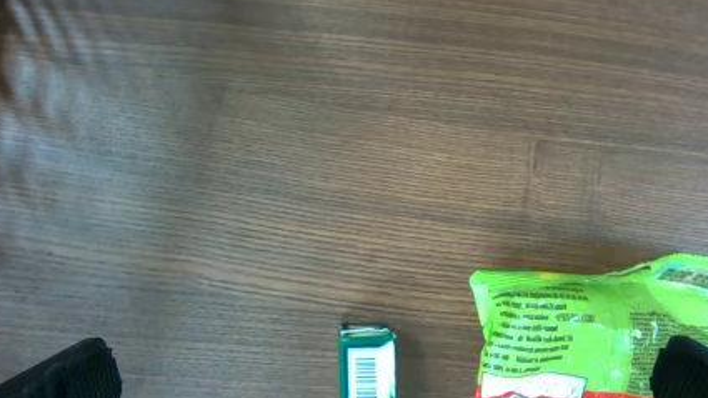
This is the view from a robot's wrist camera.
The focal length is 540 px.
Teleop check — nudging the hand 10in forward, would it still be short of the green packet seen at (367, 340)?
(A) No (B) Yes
A

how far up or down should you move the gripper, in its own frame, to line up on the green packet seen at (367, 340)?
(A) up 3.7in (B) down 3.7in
B

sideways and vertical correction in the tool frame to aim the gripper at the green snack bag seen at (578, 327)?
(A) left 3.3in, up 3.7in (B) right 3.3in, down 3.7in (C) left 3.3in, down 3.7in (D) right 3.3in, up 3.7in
B

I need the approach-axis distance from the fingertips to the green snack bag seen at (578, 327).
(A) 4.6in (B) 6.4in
A

